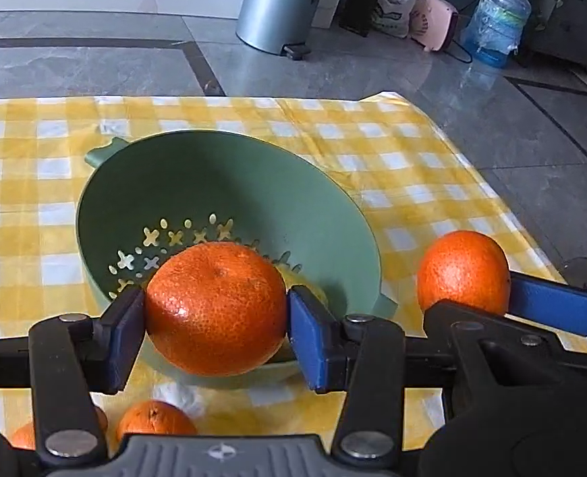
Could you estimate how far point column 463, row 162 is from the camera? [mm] 644 millimetres.
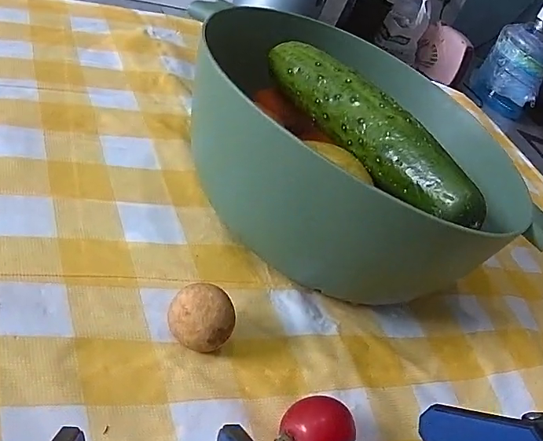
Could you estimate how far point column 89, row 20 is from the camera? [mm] 432 millimetres.
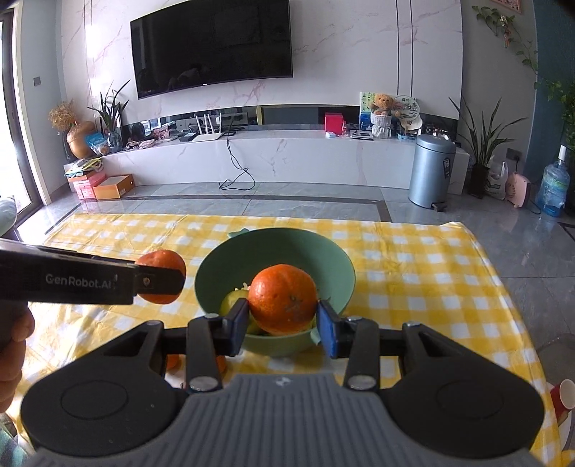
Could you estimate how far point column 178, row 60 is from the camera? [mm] 1495 millimetres.
